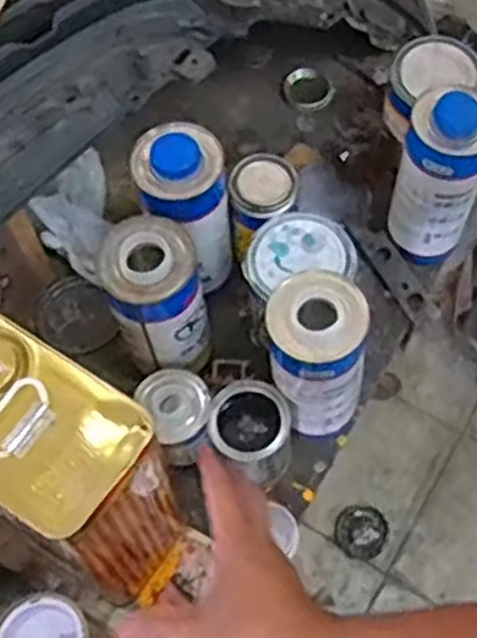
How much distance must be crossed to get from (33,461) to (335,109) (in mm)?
633

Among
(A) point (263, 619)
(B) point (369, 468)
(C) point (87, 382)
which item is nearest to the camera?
(A) point (263, 619)

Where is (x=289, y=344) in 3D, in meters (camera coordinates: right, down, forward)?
(0.041, 0.020, 0.653)

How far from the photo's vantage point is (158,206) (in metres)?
0.759

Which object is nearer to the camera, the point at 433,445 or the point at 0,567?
the point at 0,567

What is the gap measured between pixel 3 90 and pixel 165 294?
0.212 metres

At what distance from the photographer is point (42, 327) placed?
2.922 feet

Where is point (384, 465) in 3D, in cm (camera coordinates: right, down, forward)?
(27.1, 27.1, 151.3)

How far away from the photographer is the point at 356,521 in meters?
1.508

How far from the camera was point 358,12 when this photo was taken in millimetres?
977

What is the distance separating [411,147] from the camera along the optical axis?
769mm

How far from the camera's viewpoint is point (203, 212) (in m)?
0.772

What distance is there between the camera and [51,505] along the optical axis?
556mm

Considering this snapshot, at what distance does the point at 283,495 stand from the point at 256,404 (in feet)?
0.315

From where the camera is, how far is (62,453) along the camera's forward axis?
0.574 metres

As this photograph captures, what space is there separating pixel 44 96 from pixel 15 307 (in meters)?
0.256

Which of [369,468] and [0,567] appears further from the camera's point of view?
[369,468]

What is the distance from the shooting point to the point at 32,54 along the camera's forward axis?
27.61 inches

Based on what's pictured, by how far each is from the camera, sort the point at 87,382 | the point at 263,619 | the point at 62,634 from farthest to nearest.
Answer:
the point at 62,634, the point at 87,382, the point at 263,619

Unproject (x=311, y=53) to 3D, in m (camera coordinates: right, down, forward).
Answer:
(0.094, -0.343, 1.047)

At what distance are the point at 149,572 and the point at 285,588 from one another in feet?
0.897

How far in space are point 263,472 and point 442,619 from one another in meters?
0.342
